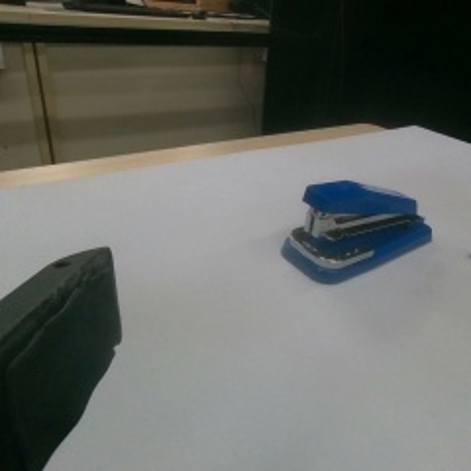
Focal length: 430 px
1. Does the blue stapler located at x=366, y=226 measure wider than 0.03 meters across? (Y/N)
Y
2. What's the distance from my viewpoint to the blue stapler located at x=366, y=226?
33.0 centimeters or so.
